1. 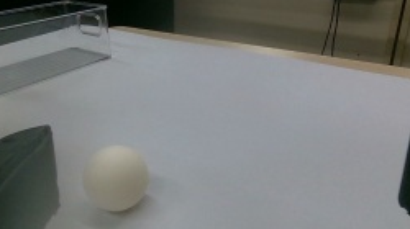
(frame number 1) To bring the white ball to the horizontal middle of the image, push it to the right.
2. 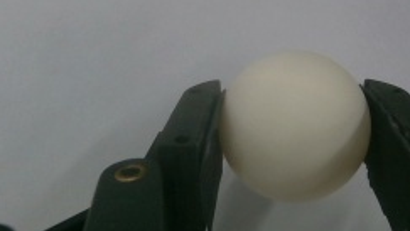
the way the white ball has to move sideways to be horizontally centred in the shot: left.
